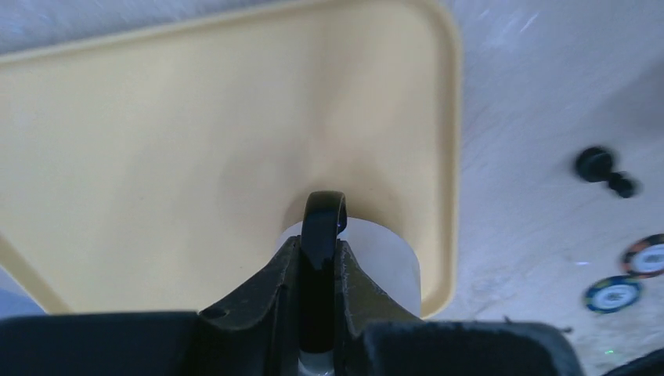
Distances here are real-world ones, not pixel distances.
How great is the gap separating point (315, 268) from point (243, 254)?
0.418ft

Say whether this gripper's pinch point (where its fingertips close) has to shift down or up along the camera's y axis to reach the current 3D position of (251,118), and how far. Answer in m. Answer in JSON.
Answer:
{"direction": "up", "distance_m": 0.062}

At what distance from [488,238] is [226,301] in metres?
0.190

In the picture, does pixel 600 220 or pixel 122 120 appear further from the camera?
pixel 600 220

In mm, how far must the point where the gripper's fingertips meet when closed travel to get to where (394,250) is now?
55

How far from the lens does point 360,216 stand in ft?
0.695

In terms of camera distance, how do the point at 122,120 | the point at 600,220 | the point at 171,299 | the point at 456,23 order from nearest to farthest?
the point at 456,23 → the point at 122,120 → the point at 600,220 → the point at 171,299

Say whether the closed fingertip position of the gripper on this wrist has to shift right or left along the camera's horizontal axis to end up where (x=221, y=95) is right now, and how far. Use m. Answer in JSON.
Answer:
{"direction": "left", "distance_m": 0.051}

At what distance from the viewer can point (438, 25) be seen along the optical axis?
15.0cm

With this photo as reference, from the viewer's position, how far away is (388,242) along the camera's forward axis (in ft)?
0.615

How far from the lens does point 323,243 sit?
0.401 feet

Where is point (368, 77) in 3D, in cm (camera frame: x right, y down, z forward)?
(1.5, -5.6, 16.5)

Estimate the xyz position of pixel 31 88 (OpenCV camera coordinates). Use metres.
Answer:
(-0.156, -0.053, 0.170)

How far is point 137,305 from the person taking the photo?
26.5cm

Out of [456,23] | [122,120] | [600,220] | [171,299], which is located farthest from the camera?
[171,299]

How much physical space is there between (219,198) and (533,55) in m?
0.186

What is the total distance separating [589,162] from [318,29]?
0.161 metres

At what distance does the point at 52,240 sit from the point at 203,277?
0.341 feet

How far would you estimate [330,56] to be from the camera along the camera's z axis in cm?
16.0

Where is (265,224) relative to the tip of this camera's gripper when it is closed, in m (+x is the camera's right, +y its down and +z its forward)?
(-0.039, -0.003, 0.068)

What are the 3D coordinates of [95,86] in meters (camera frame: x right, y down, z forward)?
(-0.123, -0.053, 0.169)

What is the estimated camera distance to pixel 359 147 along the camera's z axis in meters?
0.186

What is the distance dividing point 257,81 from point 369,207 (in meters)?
0.097

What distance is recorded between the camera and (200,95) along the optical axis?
6.75 inches

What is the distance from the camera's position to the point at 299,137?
183 mm

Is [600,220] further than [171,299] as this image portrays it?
No

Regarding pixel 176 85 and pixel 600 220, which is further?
pixel 600 220
